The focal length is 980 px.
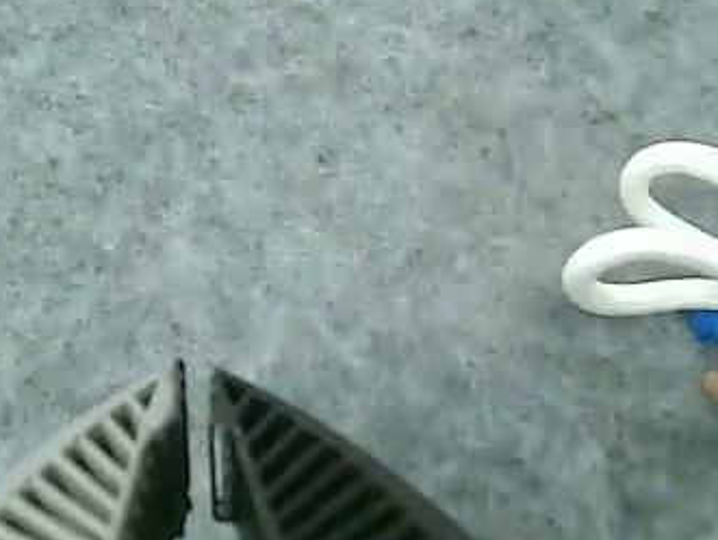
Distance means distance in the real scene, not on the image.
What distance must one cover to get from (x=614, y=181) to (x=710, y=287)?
0.035 metres

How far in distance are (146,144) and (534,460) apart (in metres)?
0.105

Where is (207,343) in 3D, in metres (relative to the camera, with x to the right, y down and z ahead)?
(-0.031, 0.015, 0.197)

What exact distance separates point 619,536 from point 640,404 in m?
0.027

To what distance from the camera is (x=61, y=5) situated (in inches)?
8.79

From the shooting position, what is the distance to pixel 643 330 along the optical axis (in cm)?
20.7

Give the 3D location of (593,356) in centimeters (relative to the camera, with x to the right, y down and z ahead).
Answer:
(4.8, 1.8, 20.4)

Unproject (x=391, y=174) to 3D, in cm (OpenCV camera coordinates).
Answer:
(0.7, -2.1, 21.5)

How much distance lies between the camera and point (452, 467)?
0.192 meters

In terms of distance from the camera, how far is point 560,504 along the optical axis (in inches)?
7.57

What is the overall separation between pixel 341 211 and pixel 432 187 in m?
0.021

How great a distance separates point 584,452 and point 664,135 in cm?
7.6

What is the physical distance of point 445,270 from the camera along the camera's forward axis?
20.8 cm

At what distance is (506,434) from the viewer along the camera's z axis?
19.6 centimetres

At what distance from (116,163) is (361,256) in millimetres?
57

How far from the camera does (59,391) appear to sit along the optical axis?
190 millimetres

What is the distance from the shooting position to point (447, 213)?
0.699 ft

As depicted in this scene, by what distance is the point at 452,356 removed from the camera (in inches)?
7.91
